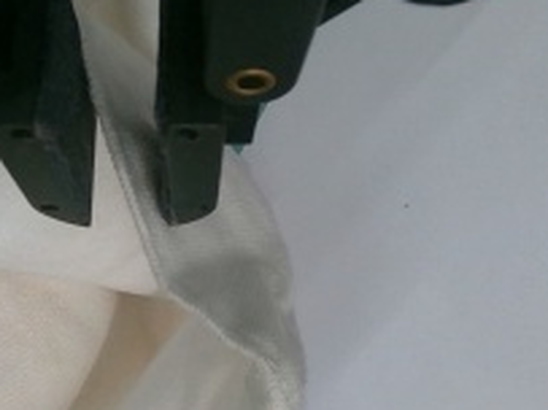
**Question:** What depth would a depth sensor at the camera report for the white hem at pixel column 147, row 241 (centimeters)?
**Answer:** 9.4

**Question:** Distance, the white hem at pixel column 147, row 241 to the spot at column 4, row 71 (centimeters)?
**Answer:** 3.5

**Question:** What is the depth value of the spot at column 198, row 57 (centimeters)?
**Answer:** 7.7

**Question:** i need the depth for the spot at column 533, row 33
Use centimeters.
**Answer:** 21.9

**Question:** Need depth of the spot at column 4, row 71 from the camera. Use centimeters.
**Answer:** 7.2

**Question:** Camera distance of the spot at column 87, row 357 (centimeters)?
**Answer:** 17.0

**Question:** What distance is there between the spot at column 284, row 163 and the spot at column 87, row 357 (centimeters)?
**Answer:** 9.4

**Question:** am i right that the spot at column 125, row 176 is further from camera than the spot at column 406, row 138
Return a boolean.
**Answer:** false

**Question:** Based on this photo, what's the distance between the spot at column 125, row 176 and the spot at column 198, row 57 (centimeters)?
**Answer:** 2.5

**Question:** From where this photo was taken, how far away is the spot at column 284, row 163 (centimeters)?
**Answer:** 21.0

